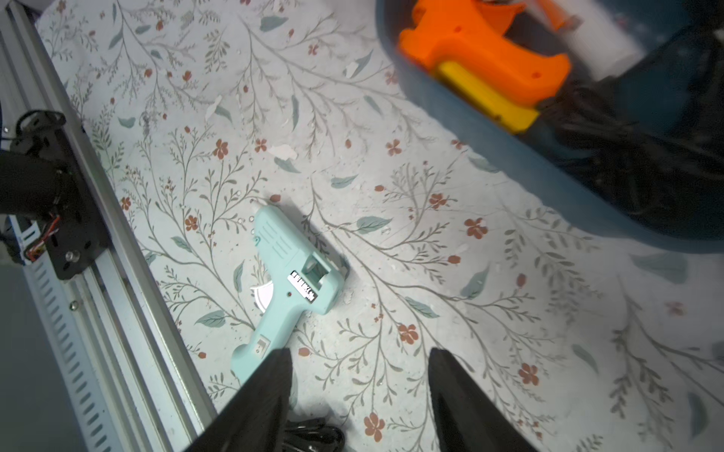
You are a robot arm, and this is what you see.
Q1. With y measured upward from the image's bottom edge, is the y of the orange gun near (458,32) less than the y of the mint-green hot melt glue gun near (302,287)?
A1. no

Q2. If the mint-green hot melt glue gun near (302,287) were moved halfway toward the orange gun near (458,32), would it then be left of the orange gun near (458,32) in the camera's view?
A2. yes

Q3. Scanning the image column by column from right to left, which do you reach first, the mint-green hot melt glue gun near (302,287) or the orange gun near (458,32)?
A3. the orange gun

